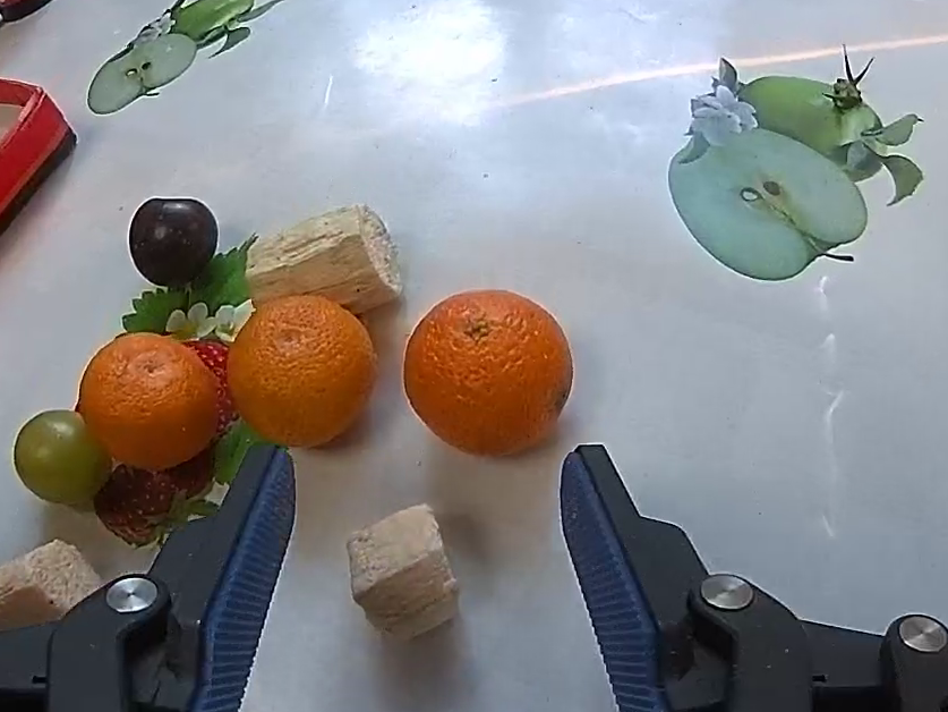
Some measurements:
Question: For the orange at pixel (490, 367) to end up at the dark fruit at pixel (169, 229), does it shift right or left?
Answer: left

Question: In this gripper camera view, is the orange at pixel (490, 367) too wide to fit between fingers that open to 2 centimeters? Write 1 for yes and 0 for no.
Answer: 1

Question: To get the orange at pixel (490, 367) onto the dark fruit at pixel (169, 229), is the required image direction down or up?
Answer: up

